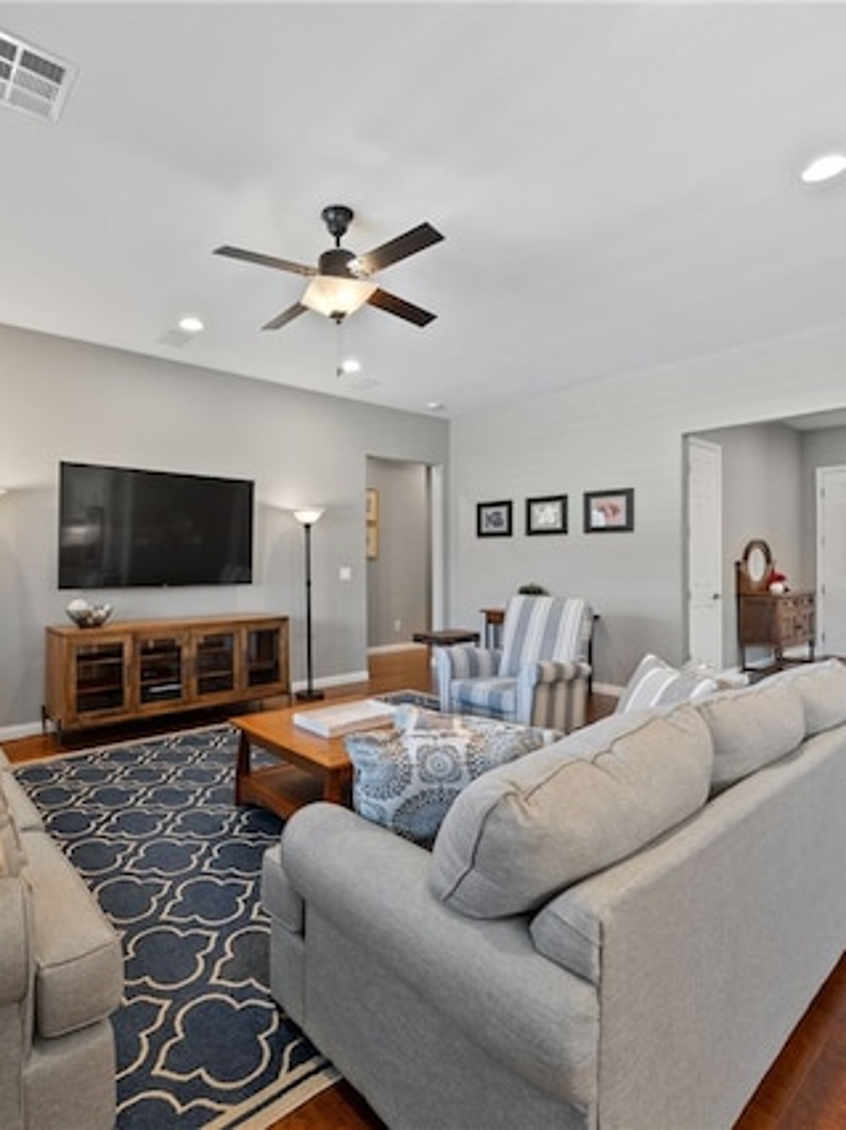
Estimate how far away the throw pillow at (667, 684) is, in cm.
213.5
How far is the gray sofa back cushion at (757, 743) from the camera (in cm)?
152.9
